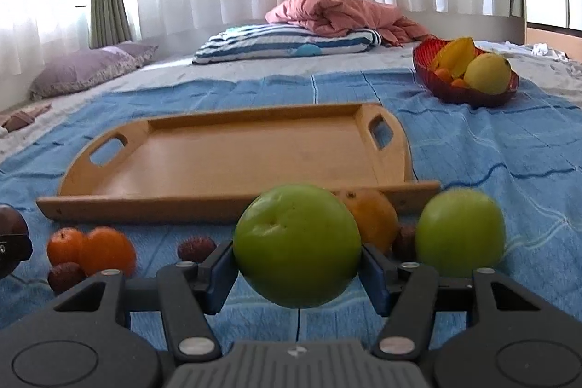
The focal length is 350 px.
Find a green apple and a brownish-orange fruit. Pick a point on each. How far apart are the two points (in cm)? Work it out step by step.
Green apple: at (297, 245), depth ≈ 11.3 cm
Brownish-orange fruit: at (373, 217), depth ≈ 20.6 cm
Difference in the image plane ≈ 4.7 cm
Depth difference = 20.6 - 11.3 = 9.3 cm
Straight-line distance = √(difference in the image plane² + depth difference²) = √(4.7² + 9.3²) = 10.4 cm
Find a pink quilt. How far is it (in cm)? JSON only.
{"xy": [339, 16], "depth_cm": 117.7}
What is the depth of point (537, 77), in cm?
71.6
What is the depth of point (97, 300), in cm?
7.6
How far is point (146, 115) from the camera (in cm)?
55.7
